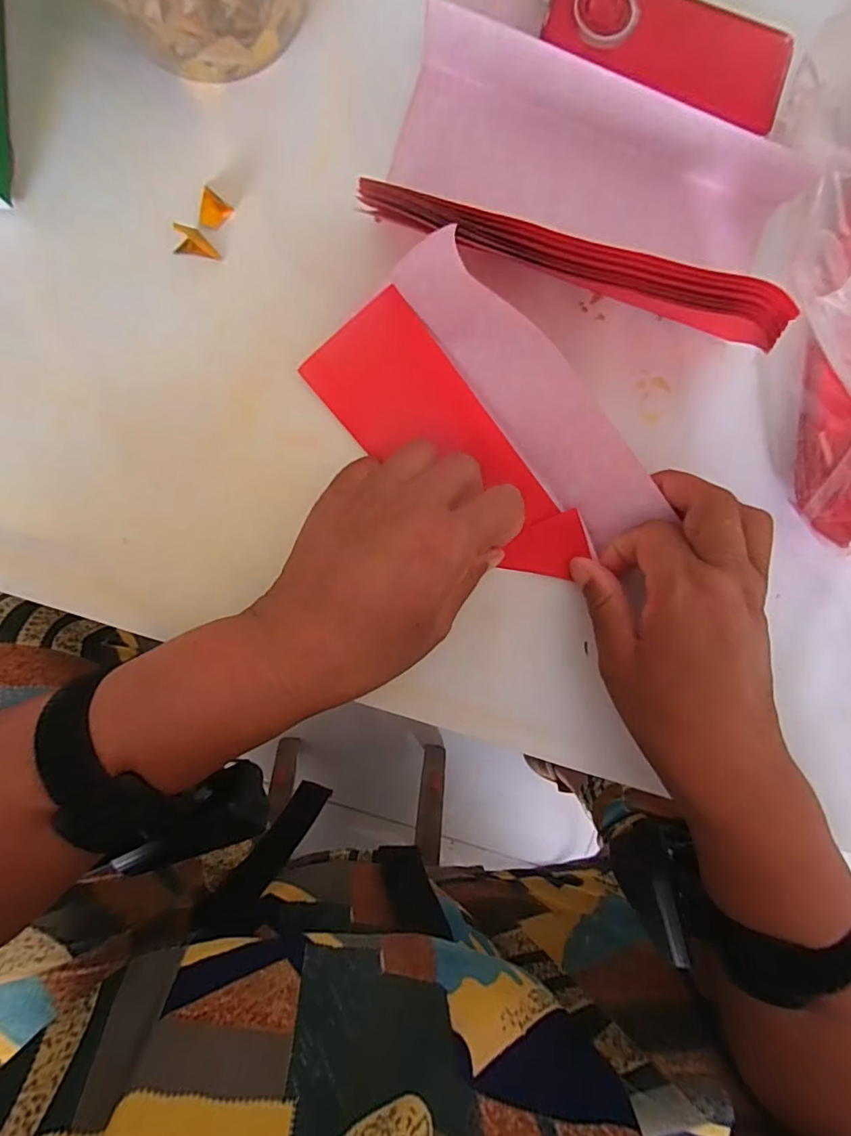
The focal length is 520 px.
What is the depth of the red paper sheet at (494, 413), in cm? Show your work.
Opposite edges: (426, 239), (670, 519)
True size ≈ 18.3 cm
Size in pixels = √((670 - 426)² + (519 - 239)²) = 371 px
Distance = focal length · true size / size in pixels = 520 · 18.3 / 371 = 25.6 cm
